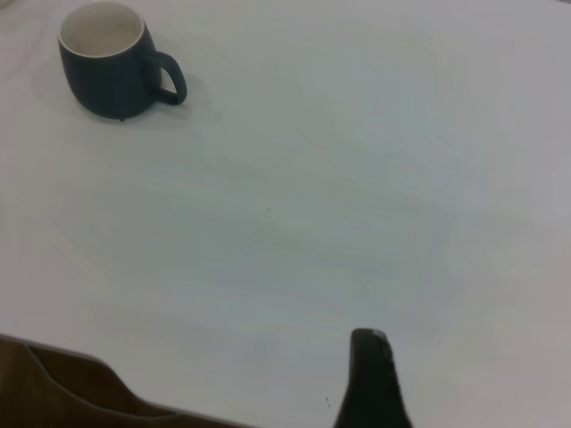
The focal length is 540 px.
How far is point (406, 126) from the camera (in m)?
0.586
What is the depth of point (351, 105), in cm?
59.8
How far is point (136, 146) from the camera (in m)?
0.564
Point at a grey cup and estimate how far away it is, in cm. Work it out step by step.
Position in the image: (107, 77)
Edges: (65, 74), (154, 47)
Apparent span = √((154 − 65)² + (74 − 47)²) = 93 px
Real span ≈ 9.1 cm
Depth = focal length × real span ÷ apparent span = 540 × 9.1 ÷ 93 = 52.8 cm
